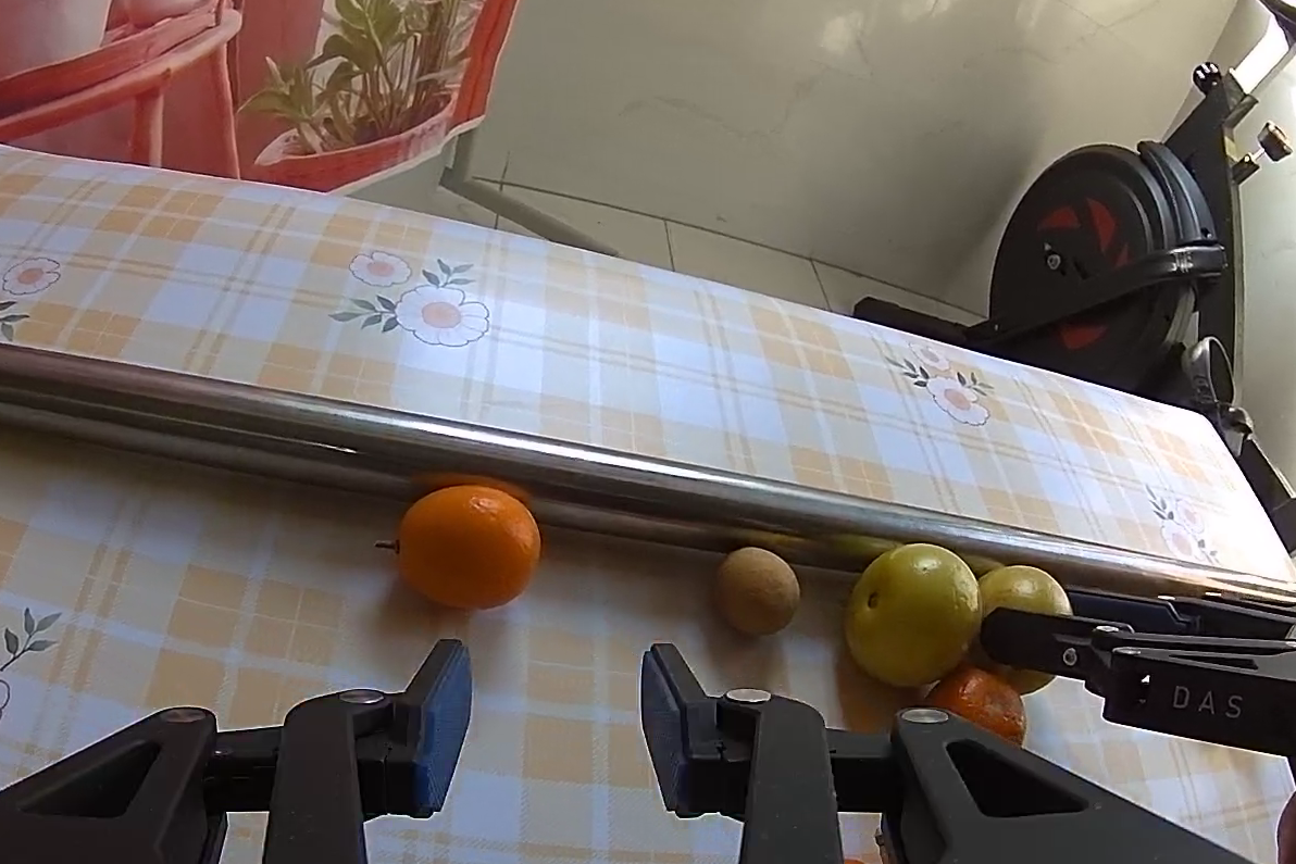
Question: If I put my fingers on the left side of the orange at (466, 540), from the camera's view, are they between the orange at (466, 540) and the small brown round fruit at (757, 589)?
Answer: No.

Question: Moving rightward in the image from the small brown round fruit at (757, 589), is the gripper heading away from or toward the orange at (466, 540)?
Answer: Away from.

